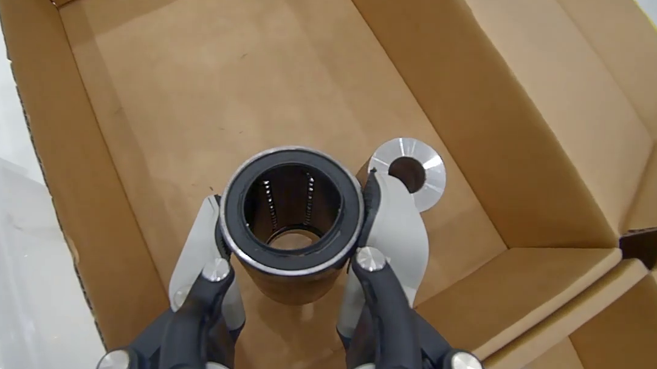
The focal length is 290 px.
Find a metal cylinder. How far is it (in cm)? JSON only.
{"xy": [406, 159], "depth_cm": 14.0}
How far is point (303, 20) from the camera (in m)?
0.210
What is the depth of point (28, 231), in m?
0.176
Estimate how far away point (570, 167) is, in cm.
12.5
